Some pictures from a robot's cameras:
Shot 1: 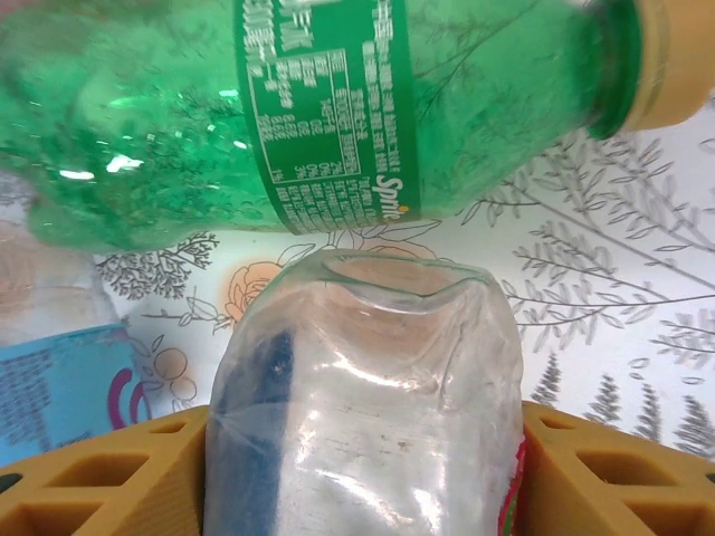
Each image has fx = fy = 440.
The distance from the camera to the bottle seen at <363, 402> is 6.7cm.
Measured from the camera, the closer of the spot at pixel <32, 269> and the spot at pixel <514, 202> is the spot at pixel <514, 202>.
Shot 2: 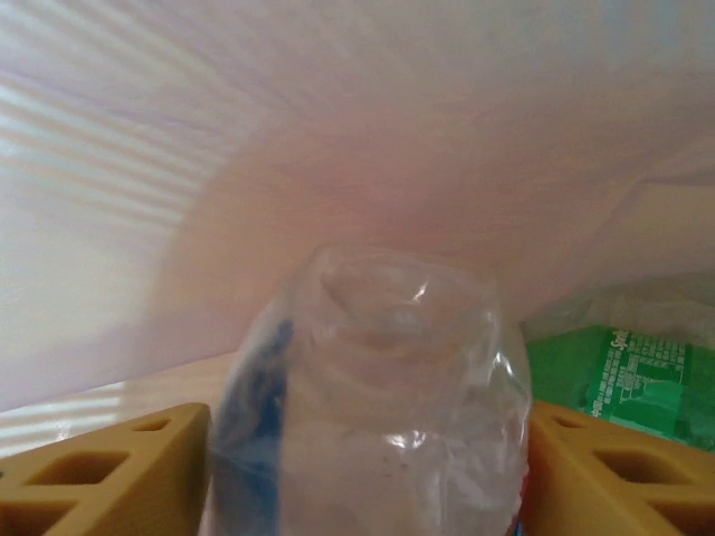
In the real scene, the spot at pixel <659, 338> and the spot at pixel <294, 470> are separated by 17.2cm, point to point.
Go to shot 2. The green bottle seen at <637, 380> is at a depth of 17.0cm.
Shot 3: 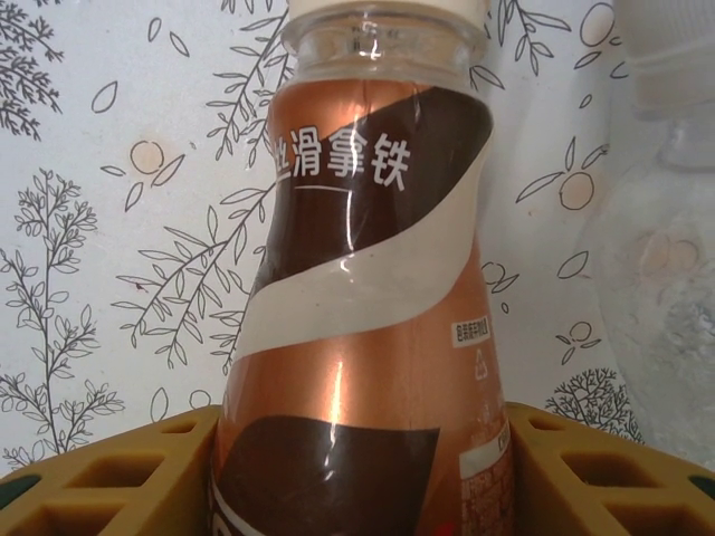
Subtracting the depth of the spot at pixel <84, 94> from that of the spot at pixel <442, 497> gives -2.9cm.
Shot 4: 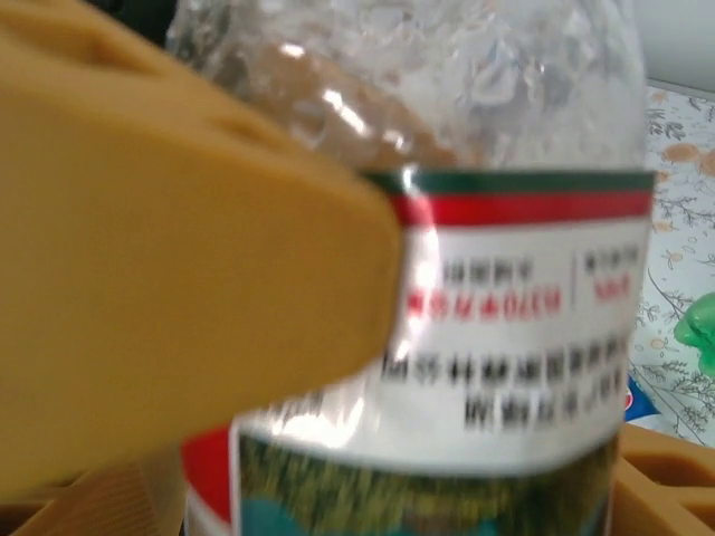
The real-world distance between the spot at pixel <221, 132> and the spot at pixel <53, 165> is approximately 1.1cm.
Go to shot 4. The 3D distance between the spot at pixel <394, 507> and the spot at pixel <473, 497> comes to 0.8cm.
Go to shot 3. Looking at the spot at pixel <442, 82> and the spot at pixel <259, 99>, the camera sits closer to the spot at pixel <442, 82>.
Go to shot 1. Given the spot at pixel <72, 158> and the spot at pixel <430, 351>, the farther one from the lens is the spot at pixel <72, 158>.
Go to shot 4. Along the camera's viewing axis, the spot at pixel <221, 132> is 3.3cm out.
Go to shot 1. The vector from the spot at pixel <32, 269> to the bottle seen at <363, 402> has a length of 14.9cm.
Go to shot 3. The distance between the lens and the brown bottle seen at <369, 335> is 6.4cm.
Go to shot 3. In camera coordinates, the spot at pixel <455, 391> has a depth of 6.5cm.
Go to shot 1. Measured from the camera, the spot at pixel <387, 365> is 6.9cm away.
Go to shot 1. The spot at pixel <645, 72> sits 8.7cm from the camera.
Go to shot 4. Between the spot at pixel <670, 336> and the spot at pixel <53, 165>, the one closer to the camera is the spot at pixel <53, 165>.
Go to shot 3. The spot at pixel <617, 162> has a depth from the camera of 9.7cm.
